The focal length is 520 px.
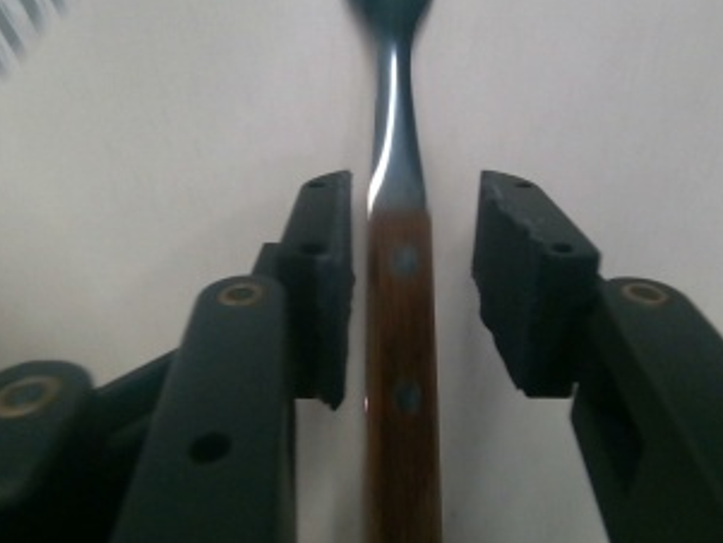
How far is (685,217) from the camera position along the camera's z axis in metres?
0.12

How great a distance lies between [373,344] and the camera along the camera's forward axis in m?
0.10

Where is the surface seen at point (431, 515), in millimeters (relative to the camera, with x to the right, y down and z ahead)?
(13, 45, 96)

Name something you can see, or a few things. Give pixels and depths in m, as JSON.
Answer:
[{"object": "brown riveted handle", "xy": [399, 376], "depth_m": 0.099}]

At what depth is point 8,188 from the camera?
4.47 inches

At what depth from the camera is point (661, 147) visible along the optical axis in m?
0.13

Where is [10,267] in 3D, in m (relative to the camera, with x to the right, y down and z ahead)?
(-0.074, -0.001, 0.112)

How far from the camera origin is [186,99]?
11.8 cm

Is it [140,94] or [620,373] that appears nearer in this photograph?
[620,373]

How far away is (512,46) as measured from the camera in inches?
4.89

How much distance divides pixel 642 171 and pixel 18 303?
14.5 centimetres

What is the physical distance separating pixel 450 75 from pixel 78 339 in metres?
0.10

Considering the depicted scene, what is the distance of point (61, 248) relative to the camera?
11.3 centimetres

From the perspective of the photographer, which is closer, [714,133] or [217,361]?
[217,361]

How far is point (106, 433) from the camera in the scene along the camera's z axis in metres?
0.07

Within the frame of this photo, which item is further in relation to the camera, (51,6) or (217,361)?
(51,6)

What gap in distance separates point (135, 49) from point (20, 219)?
45mm

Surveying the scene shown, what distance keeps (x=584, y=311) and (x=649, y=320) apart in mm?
11
